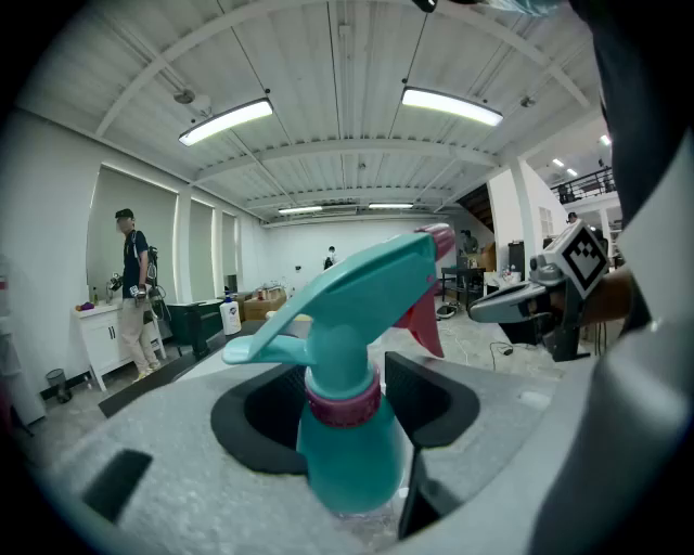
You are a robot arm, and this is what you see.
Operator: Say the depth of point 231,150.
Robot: 1.89 m
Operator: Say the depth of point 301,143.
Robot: 2.10 m
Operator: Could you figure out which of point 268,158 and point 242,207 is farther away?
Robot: Point 242,207
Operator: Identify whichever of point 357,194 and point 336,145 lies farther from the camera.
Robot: Point 357,194
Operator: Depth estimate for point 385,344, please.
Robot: 2.04 m
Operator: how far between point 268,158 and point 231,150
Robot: 0.65 m
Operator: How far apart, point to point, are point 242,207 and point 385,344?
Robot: 4.61 m
